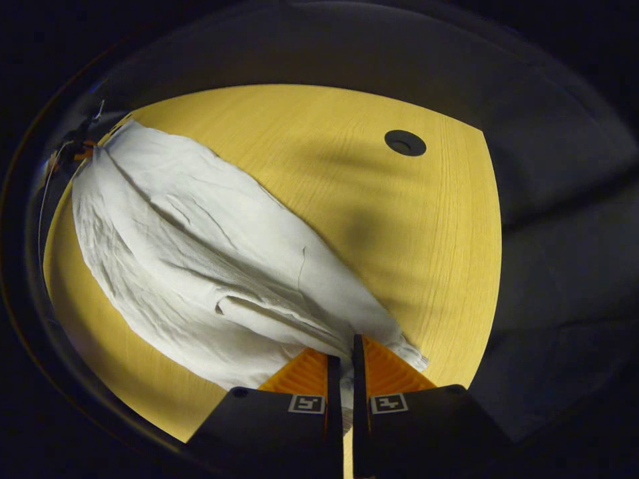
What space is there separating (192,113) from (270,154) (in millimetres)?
275

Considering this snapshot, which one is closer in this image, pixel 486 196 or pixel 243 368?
pixel 243 368

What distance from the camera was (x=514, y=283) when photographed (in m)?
0.311

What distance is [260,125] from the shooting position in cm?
23.7

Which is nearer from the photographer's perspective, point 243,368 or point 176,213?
point 243,368

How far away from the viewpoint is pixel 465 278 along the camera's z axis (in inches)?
5.90

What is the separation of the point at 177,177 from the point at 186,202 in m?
0.046

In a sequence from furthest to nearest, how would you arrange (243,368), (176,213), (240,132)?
(240,132) > (176,213) > (243,368)

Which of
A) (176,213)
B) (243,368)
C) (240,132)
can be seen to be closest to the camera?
(243,368)

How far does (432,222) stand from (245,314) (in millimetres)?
174

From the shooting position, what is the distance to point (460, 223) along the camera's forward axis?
0.169 meters

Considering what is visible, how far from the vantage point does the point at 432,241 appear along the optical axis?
164 millimetres

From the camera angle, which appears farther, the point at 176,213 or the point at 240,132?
the point at 240,132

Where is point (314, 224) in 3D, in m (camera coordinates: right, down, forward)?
(-0.004, -0.013, 0.169)

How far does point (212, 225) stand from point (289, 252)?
0.077 metres

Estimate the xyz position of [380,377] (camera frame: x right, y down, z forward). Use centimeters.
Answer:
(2.6, 7.2, 7.6)

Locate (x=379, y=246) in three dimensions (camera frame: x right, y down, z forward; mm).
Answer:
(48, 6, 166)

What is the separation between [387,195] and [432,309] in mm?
120

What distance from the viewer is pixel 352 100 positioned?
0.826 ft

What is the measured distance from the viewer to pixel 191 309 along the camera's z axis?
14.3 centimetres

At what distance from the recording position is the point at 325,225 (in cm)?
17.2

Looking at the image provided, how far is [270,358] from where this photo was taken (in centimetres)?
12.3

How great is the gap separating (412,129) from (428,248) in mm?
184
